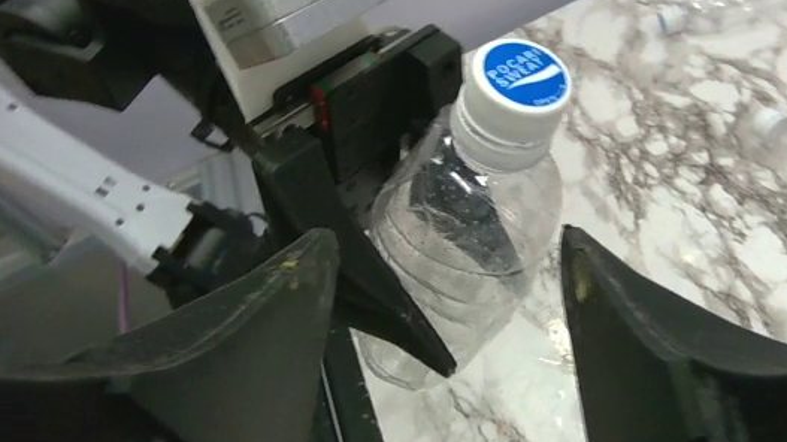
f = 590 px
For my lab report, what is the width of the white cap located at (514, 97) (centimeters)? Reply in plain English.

It's about 2.9 cm across.

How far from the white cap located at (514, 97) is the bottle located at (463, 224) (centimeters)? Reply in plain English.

Around 5.5 cm.

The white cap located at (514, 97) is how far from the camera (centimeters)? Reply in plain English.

16.0 cm, roughly.

